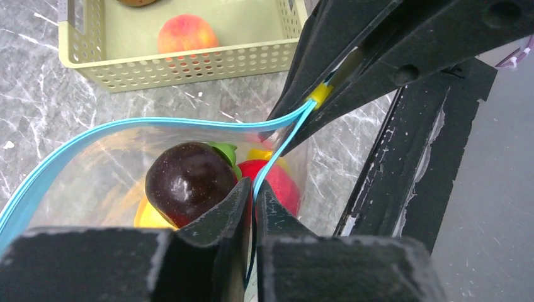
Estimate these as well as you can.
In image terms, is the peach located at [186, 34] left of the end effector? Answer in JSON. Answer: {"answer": true}
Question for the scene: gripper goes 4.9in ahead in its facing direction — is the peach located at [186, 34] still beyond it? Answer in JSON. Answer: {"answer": true}
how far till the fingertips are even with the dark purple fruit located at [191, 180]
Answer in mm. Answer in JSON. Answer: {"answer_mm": 17}
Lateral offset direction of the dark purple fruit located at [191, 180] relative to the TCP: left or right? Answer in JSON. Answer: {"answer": "left"}
